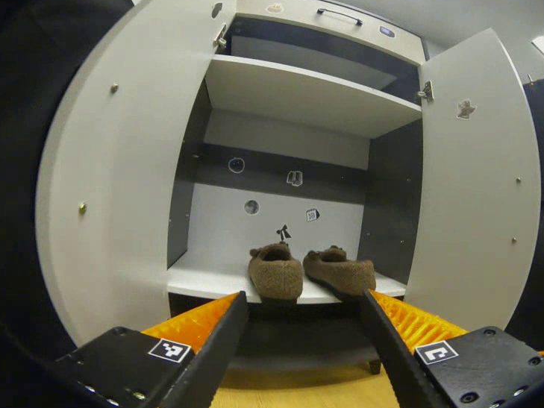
What is the distance between the spot at pixel (176, 44) and the spot at pixel (480, 288), measured point to point?
A) 138.7cm
B) 88.6cm
C) 56.6cm
Answer: C
Tell me the distance from the viewpoint to the spot at pixel (297, 99).
A) 25.9cm
B) 12.8cm
C) 6.3cm
D) 52.3cm
Answer: D
Could you estimate how far the spot at pixel (176, 44) is from the camera?
A) 9.0cm
B) 18.6cm
Answer: B
How far does the spot at pixel (491, 218) lie from the point of view of this shot?
A) 17.1cm
B) 38.2cm
C) 25.6cm
Answer: C
Which of the spot at pixel (287, 62) or the spot at pixel (471, 281) is the shorter distance from the camera?
A) the spot at pixel (287, 62)
B) the spot at pixel (471, 281)
Answer: B
